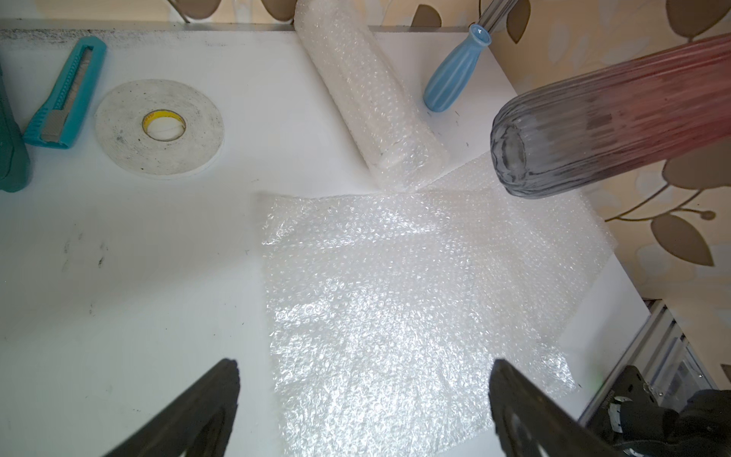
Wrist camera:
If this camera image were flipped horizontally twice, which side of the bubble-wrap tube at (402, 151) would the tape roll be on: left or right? left
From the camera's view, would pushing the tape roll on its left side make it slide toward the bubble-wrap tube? yes
